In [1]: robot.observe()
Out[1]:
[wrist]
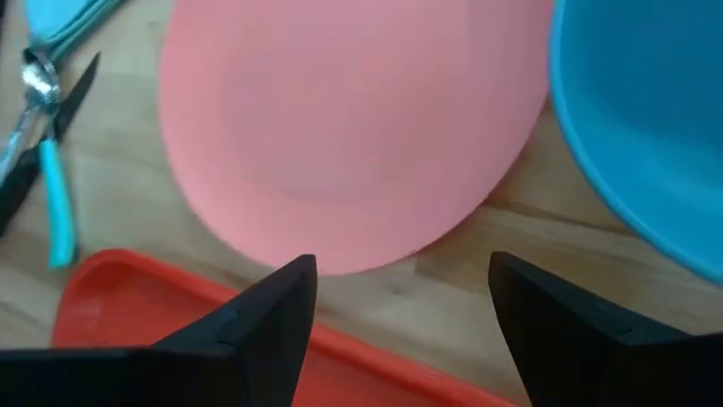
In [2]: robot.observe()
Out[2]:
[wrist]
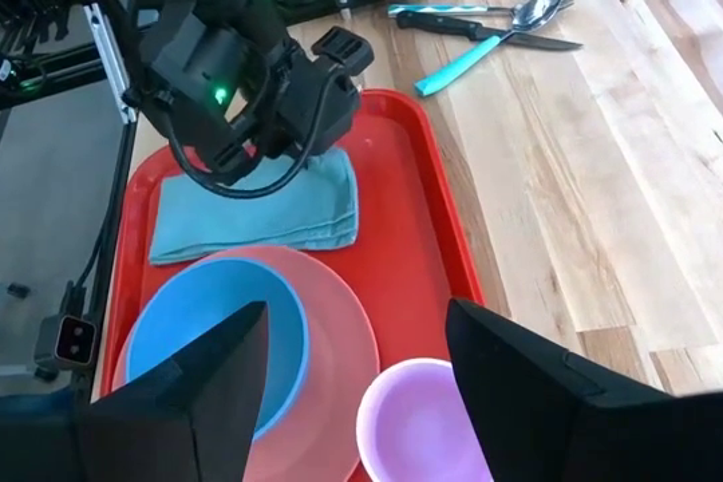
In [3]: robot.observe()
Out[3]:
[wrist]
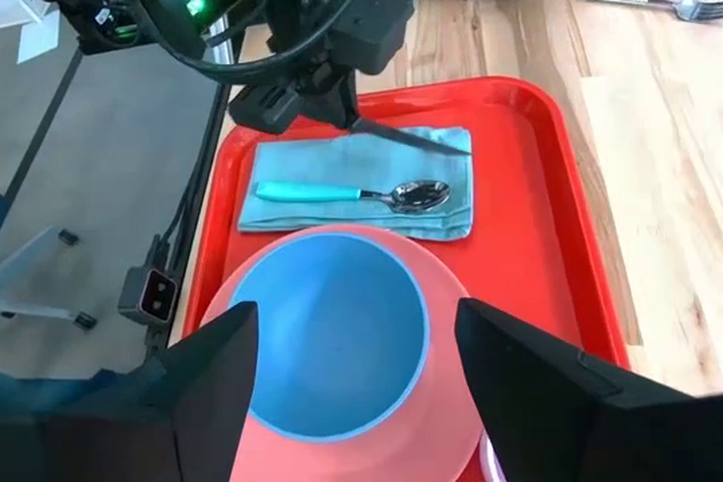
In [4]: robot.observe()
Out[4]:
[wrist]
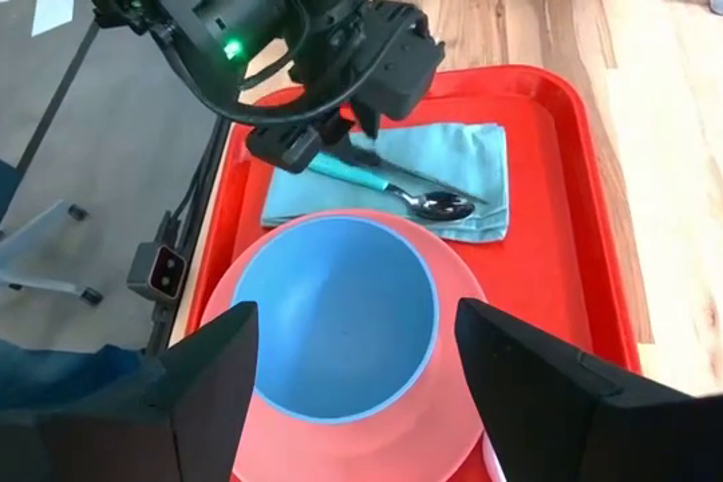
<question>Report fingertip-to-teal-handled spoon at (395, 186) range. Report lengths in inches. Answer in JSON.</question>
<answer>{"value_in": 12.8}</answer>
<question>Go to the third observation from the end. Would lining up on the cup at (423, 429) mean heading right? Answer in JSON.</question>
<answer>{"value": true}</answer>
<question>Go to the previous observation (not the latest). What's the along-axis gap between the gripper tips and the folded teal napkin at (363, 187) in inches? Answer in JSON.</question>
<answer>{"value_in": 13.2}</answer>
